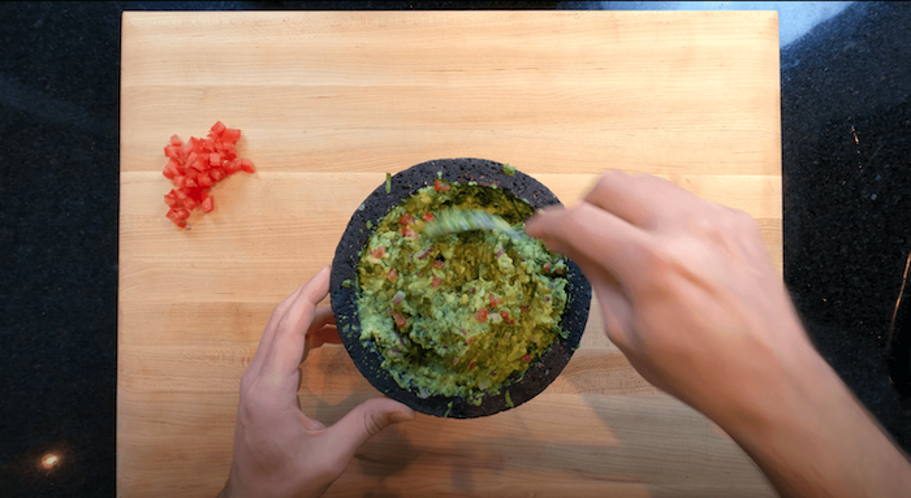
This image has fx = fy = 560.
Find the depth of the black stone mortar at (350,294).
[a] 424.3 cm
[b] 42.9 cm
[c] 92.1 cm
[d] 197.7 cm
[b]
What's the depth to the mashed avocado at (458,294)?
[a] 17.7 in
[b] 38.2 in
[a]
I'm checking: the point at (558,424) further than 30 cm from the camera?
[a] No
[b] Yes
[b]
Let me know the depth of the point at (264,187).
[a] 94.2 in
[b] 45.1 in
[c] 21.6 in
[c]
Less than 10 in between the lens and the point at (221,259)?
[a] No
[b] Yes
[a]
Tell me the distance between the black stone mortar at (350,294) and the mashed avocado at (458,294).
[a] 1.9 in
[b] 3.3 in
[b]
